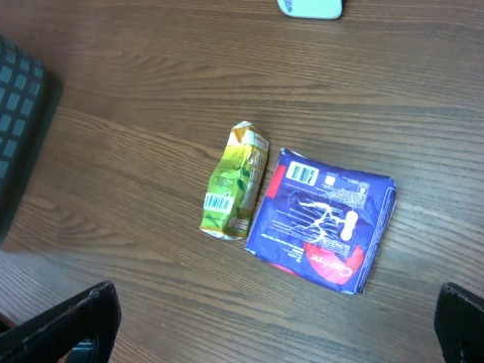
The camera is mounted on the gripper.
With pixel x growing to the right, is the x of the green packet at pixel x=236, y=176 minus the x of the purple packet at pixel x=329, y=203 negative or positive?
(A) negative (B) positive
A
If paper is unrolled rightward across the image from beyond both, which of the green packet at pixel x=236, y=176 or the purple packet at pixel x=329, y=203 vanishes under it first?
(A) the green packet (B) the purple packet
A
